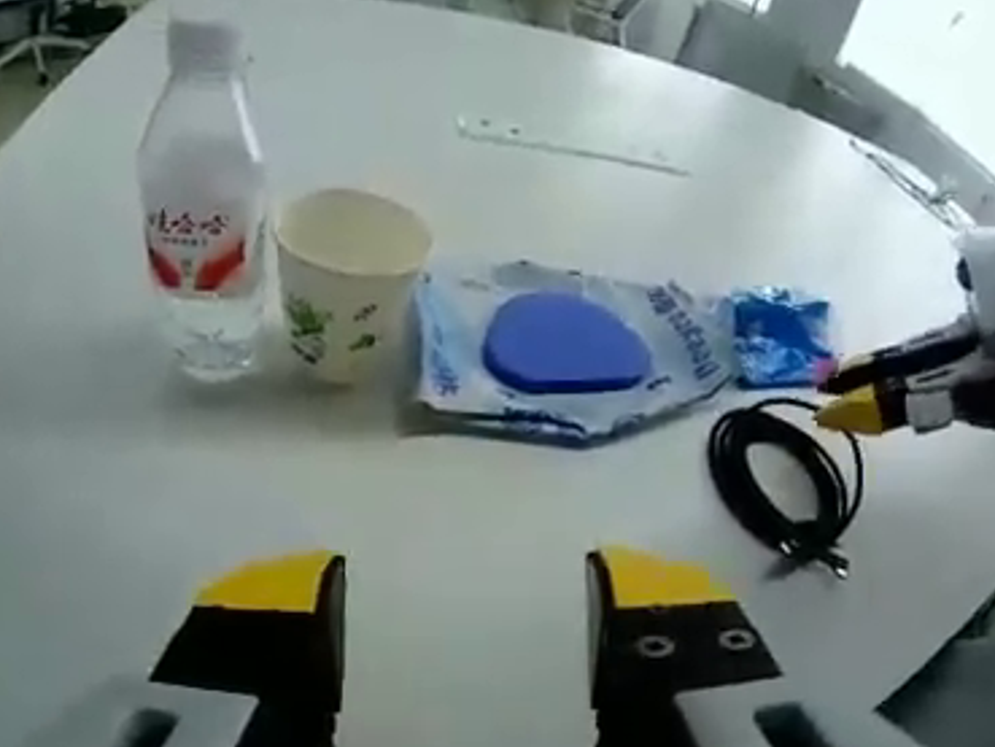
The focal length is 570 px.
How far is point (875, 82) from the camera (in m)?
2.213
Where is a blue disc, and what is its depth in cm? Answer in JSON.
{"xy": [548, 341], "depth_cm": 33.7}
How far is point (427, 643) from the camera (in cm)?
20.2
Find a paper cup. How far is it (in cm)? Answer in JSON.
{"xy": [351, 246], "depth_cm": 26.9}
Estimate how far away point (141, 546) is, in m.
0.196
